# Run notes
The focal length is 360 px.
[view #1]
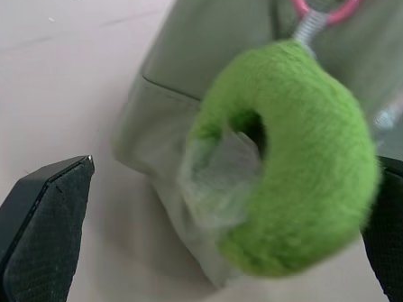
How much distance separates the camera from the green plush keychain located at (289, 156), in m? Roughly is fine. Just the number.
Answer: 0.07
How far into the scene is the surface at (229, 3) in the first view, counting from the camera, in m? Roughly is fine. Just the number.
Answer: 0.11
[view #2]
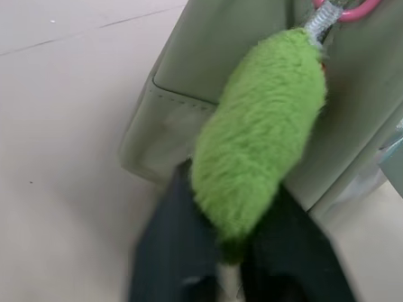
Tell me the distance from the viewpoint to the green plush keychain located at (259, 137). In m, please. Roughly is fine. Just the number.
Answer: 0.07
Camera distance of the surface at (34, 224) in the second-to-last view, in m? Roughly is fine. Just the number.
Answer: 0.06
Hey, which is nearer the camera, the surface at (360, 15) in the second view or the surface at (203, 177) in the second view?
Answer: surface at (203, 177) in the second view
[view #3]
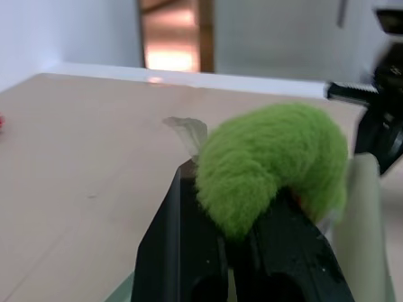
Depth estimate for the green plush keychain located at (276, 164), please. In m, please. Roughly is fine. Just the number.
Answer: 0.07
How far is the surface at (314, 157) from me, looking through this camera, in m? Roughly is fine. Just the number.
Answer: 0.07
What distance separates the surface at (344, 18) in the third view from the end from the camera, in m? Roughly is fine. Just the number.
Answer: 0.10
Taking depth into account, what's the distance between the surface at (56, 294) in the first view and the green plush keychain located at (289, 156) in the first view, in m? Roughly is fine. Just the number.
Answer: 0.06
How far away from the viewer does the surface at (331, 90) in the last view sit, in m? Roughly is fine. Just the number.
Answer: 0.30
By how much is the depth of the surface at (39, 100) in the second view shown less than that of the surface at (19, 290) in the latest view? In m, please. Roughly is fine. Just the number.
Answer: 0.07
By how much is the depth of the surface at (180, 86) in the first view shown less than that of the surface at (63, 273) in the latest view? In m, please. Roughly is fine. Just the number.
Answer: 0.18
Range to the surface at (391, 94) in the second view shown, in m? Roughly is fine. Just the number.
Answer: 0.09
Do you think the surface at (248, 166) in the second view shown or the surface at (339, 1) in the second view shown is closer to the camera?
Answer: surface at (248, 166) in the second view shown
